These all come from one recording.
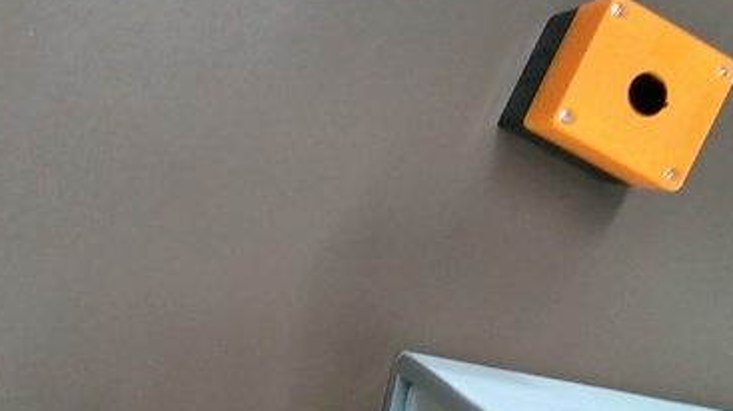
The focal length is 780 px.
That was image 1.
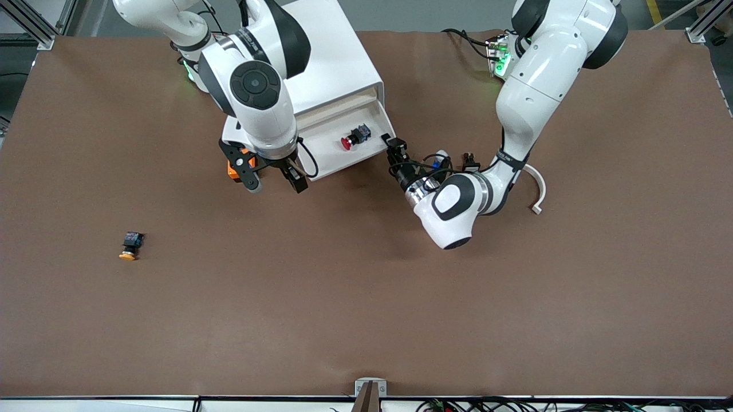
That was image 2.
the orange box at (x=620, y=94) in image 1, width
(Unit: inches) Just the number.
3.3
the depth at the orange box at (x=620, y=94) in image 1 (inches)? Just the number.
14.8
